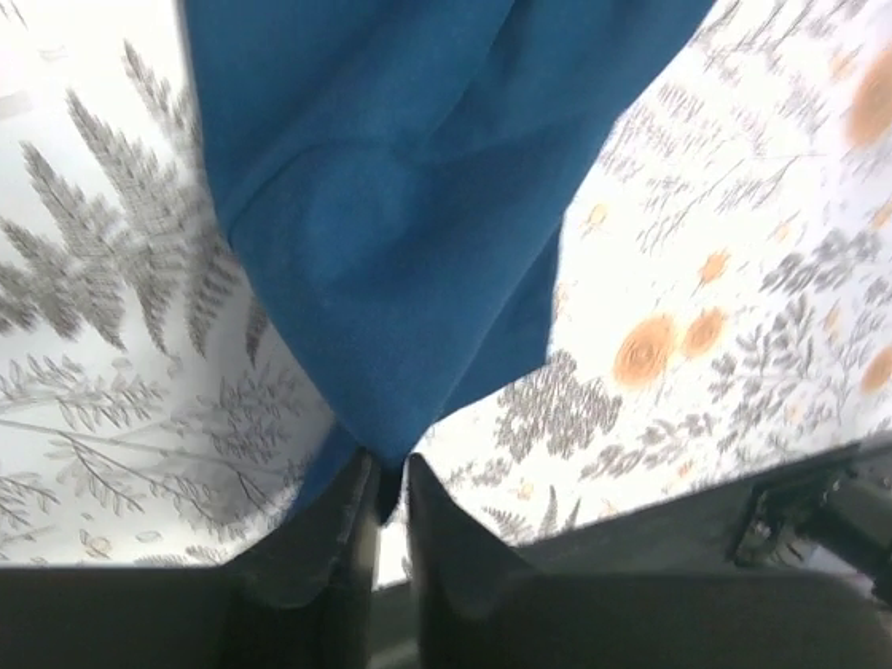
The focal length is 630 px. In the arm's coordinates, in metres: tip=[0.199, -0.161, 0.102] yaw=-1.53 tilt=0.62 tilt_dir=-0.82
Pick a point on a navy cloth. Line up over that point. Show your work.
Navy cloth: pixel (400, 147)
Where the gripper would land: (271, 336)
Gap right in the image: about 0.035 m
Gap up in the image: about 0.063 m
Image right, in the arm's axes = (cos(yaw), sin(yaw)) = (cos(-1.53), sin(-1.53)) = (0.041, -0.999)
Image up, in the arm's axes = (-sin(yaw), cos(yaw)) = (0.999, 0.041)
Move = gap right * image right + gap up * image up = 0.035 * (0.041, -0.999) + 0.063 * (0.999, 0.041) = (0.064, -0.032) m
Goal = tip + move = (0.199, -0.161) + (0.064, -0.032) = (0.263, -0.193) m
Distance to move = sqrt(0.064^2 + (-0.032)^2) = 0.072 m
Lined up already (within 0.02 m)? 0.072 >= 0.02, so no
